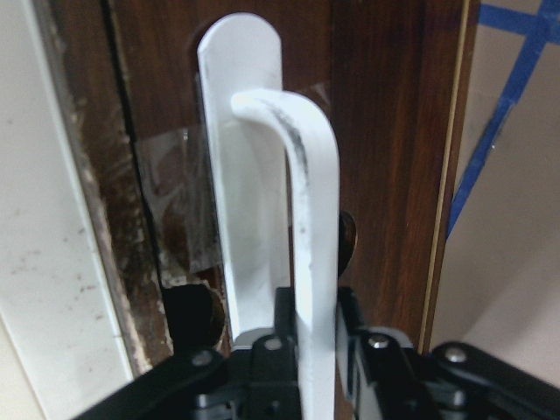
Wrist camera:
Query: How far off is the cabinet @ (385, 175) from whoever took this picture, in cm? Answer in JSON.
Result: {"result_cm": 20.0}
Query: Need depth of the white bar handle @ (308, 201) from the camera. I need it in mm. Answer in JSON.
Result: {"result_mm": 112}
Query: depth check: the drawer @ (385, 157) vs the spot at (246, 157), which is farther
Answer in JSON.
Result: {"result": "drawer @ (385, 157)"}
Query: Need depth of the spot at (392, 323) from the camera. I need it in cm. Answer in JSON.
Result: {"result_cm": 25.5}
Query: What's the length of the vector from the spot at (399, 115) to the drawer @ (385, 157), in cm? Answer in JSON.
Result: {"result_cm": 2.1}
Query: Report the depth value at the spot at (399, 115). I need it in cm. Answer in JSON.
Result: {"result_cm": 19.3}
